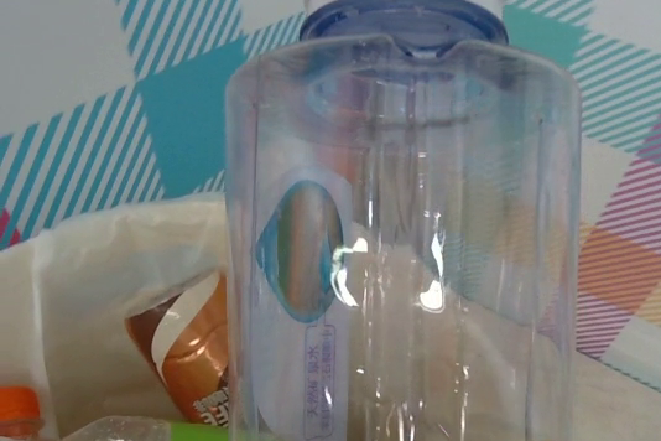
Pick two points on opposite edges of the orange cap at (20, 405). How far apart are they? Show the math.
Real size: about 1.5 cm
Edge pixels: (20, 387), (20, 419)
Size in the image = 419 - 387 = 32 px
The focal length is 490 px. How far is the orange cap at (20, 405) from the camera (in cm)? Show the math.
Depth = focal length * real size / size in the image = 490 * 1.5 / 32 = 23.0 cm
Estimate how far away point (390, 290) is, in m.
0.06
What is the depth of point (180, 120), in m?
0.30
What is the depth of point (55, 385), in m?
0.25
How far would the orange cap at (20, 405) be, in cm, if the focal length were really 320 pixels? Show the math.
Depth = focal length * real size / size in the image = 320 * 1.5 / 32 = 15.0 cm
